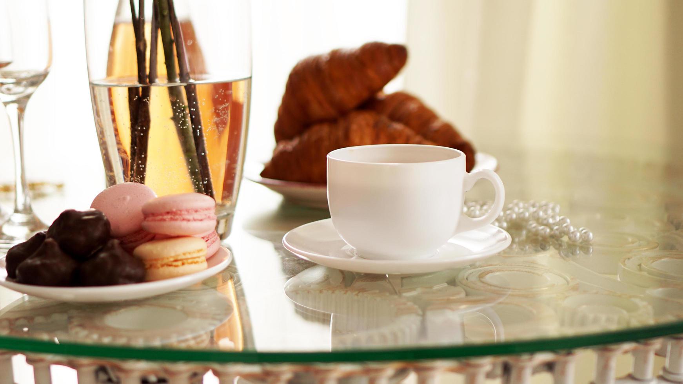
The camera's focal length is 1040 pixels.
Say the depth of the pearl necklace @ column 537, row 224. I need it in mm. Leave out the unit. -> 753
Longest side of the white coffee cup @ column 402, row 198 — how long in mm? Leave out the unit. -> 108
Give me the longest visible dimension of the macaron @ column 172, row 257. I need it in mm. Leave out the unit. -> 42
